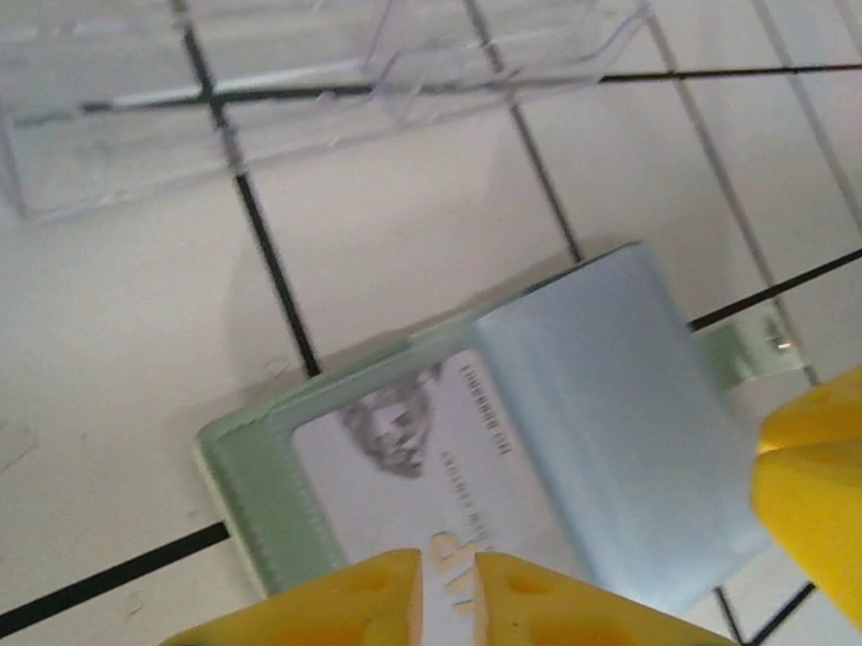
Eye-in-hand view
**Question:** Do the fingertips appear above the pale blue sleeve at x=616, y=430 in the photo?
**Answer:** no

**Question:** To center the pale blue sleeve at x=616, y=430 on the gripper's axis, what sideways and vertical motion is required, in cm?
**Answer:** right by 4.8, then down by 2.6

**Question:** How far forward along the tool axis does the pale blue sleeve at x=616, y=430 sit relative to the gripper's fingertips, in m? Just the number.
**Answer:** 0.081

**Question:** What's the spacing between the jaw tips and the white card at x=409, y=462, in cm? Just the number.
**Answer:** 5.6

